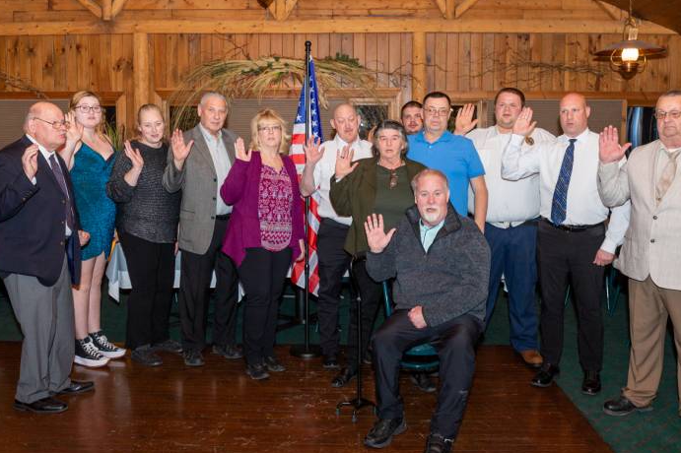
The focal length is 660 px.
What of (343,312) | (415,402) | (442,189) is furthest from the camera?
(343,312)

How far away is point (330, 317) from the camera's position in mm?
4156

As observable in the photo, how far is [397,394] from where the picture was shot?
10.2ft

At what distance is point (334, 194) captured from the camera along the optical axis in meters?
3.66

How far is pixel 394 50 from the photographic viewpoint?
8270 millimetres

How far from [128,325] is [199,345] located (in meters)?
0.46

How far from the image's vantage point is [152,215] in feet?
13.1

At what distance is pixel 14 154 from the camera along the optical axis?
321cm

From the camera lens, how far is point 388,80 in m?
8.29

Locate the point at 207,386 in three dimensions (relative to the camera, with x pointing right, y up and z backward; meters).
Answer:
(-0.77, -0.92, -3.84)

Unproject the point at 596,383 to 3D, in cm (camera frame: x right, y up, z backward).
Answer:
(149, -91, -382)

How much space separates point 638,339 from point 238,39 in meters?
6.33

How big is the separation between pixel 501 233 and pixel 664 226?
3.66ft

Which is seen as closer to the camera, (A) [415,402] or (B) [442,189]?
(B) [442,189]

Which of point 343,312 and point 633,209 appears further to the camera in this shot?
point 343,312

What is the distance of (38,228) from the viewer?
331 centimetres

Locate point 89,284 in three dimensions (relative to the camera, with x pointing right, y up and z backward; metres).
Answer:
(-1.55, -0.36, -4.12)

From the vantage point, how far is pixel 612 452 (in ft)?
9.95

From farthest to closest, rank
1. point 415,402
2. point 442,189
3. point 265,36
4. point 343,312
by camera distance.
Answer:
point 265,36
point 343,312
point 415,402
point 442,189

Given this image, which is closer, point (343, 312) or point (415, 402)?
point (415, 402)

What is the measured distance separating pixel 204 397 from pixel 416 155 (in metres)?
1.85

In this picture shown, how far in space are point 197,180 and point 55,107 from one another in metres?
0.96

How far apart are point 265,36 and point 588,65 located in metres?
4.05
